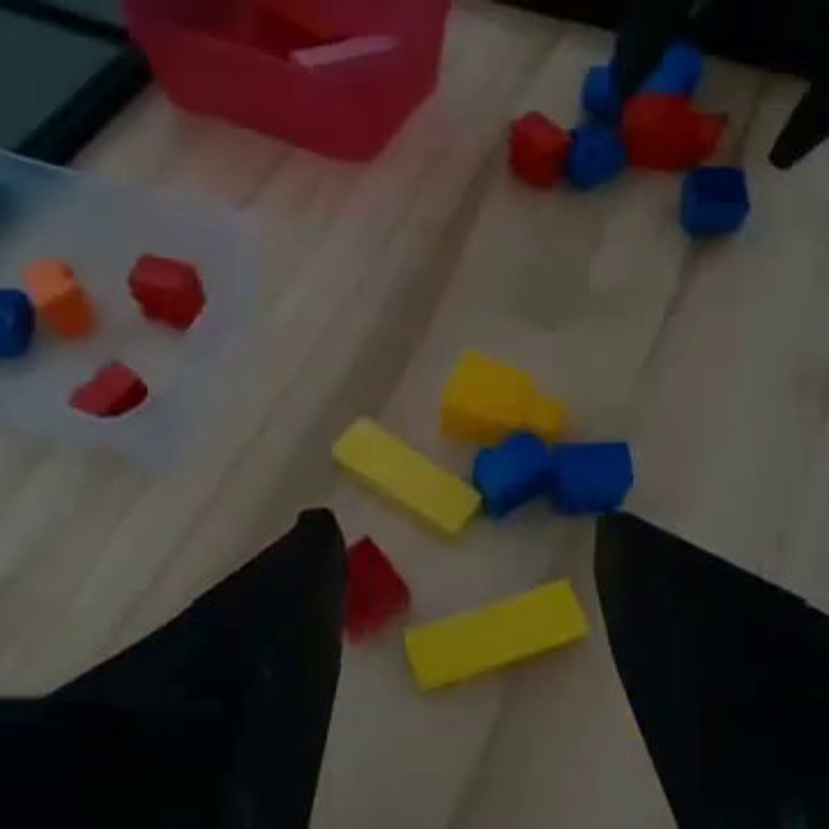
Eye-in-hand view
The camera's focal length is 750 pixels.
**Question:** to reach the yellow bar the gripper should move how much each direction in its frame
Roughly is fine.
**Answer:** right by 2 cm / down by 13 cm / forward by 16 cm

